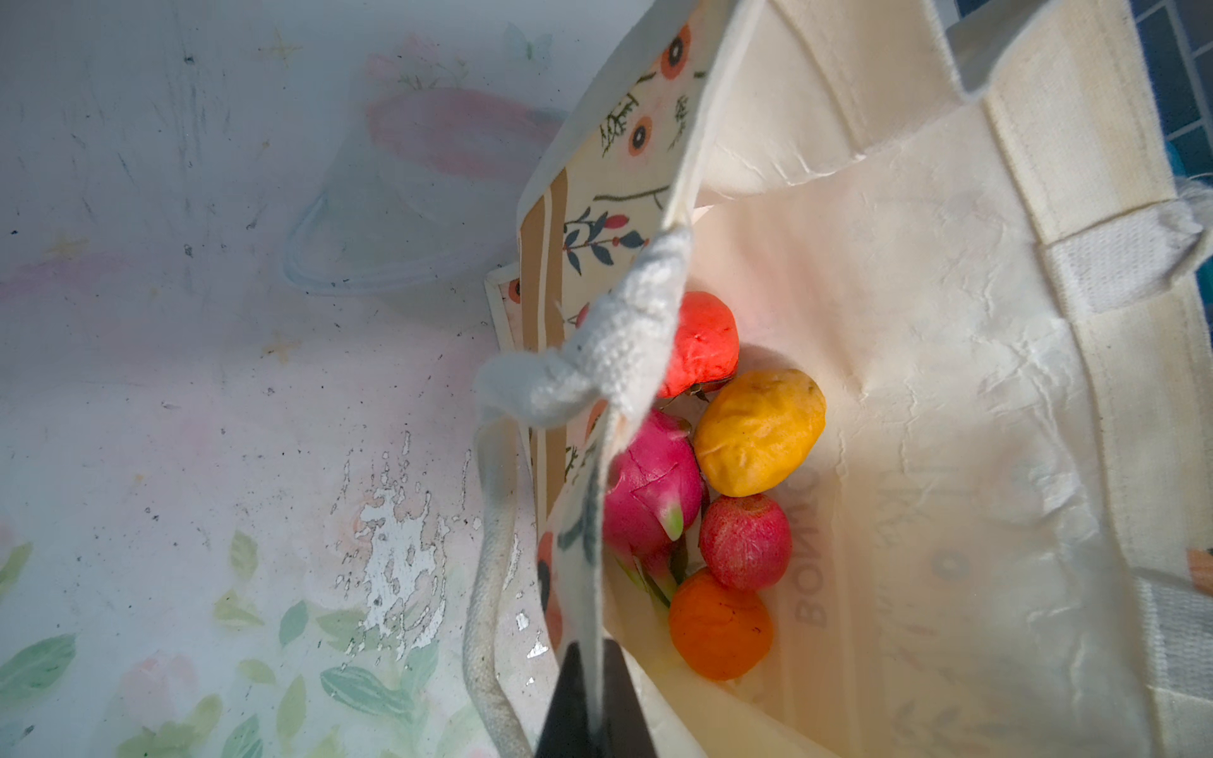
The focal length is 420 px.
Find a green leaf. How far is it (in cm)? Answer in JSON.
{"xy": [254, 669], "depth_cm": 27.5}
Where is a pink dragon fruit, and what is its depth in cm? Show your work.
Position in the image: (654, 498)
Edge pixels: (611, 547), (689, 443)
Apparent size = sqrt((689 - 611)**2 + (547 - 443)**2) = 130 px
Physical size ~ 7.2 cm
Depth = focal length * physical size / apparent size = 420 * 7.2 / 130 = 23.3 cm
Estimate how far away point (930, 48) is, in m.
0.10
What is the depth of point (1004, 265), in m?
0.18
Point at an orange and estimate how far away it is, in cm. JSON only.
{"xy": [722, 630], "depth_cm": 24.3}
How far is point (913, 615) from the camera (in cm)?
23.0
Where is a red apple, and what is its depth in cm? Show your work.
Position in the image: (747, 530)
Edge pixels: (699, 545), (791, 539)
Apparent size = sqrt((791 - 699)**2 + (545 - 539)**2) = 92 px
Physical size ~ 5.6 cm
Depth = focal length * physical size / apparent size = 420 * 5.6 / 92 = 25.6 cm
